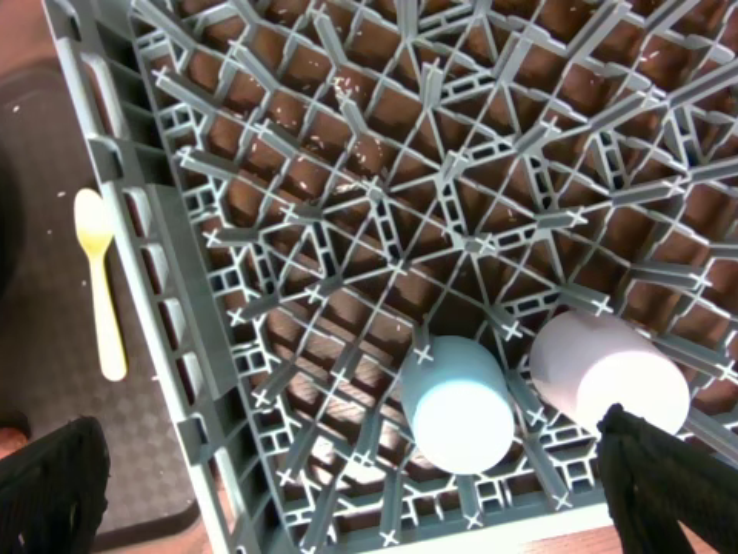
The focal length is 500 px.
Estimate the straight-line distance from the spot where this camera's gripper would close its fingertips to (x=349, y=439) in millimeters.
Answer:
323

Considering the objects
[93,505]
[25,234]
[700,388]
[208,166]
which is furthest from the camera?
[25,234]

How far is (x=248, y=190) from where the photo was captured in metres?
0.391

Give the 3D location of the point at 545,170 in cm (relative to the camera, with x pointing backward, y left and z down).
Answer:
(-36.1, -12.4, -7.6)

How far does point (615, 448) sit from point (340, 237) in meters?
0.305

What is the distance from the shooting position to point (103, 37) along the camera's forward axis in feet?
1.151

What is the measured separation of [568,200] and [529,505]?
22.6cm

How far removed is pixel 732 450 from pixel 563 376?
108 mm

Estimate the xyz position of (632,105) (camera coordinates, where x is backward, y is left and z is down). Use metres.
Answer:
(-0.303, -0.157, -0.102)

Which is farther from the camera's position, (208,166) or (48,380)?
(48,380)

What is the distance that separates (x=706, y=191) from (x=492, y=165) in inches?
5.84

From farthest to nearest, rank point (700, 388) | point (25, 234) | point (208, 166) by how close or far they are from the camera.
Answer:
point (25, 234) > point (700, 388) > point (208, 166)

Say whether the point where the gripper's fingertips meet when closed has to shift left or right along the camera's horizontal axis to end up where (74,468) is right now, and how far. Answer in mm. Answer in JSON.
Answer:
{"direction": "left", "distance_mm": 45}

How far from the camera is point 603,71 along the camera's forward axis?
35.5 cm

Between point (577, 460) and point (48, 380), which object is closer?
point (577, 460)

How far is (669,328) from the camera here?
362 millimetres

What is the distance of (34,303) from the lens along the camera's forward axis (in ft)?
1.373

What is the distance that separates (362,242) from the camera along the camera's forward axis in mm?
371

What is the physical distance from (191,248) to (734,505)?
0.368 meters

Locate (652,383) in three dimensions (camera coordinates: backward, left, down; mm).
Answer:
(-275, -152, 57)

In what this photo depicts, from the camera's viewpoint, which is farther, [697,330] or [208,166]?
[697,330]

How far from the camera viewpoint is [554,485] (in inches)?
13.01

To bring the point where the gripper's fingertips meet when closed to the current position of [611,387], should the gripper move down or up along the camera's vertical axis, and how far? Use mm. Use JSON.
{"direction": "down", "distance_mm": 25}

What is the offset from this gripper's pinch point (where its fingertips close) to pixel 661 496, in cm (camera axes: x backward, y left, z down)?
(1.4, -5.1, 0.0)

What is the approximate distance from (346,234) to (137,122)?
0.179m

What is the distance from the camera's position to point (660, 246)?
365mm

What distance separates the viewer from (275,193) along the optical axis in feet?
1.253
